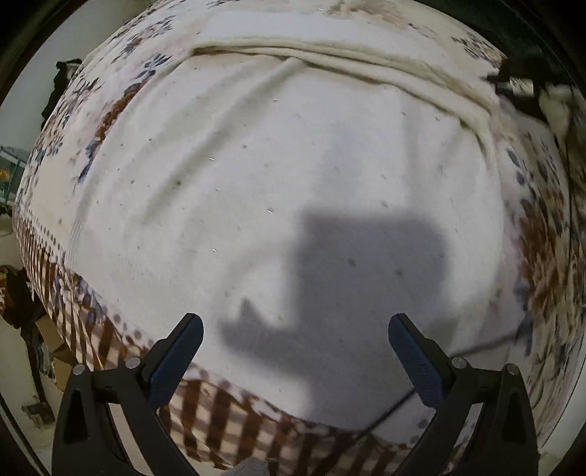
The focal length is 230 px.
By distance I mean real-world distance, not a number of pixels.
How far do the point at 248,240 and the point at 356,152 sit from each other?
0.107 m

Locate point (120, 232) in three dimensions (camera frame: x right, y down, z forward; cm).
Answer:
(-16.6, -1.3, 16.6)

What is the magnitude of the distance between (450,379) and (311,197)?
0.138 metres

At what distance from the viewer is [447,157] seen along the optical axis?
155 millimetres

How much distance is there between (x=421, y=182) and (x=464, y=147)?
0.260 ft

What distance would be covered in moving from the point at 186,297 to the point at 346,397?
0.142 m

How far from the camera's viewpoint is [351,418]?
5.22 inches

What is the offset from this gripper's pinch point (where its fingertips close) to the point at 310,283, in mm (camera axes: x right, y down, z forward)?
(11, -9, 18)

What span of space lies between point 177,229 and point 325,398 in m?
0.172

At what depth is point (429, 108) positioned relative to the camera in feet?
0.540

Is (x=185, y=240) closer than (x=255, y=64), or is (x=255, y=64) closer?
(x=185, y=240)

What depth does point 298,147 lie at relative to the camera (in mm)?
165

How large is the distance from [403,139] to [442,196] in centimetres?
5.9

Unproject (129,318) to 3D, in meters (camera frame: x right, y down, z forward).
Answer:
(-0.147, 0.065, 0.152)

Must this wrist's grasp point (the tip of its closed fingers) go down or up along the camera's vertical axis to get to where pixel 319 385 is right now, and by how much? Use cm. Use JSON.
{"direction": "down", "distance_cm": 6.5}

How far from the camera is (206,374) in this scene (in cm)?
14.5

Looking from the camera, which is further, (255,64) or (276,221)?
(255,64)

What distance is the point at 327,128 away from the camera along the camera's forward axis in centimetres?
16.7

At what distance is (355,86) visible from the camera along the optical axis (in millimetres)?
174

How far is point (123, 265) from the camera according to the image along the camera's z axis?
160 mm

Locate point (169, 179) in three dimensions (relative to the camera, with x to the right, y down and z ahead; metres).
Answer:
(-0.111, -0.059, 0.170)

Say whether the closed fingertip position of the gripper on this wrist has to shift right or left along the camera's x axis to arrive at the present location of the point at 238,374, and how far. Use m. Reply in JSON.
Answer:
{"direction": "left", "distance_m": 0.041}

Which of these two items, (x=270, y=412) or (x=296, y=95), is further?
(x=296, y=95)

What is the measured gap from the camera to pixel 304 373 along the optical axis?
5.49 inches

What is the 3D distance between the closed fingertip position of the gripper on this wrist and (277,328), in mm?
28
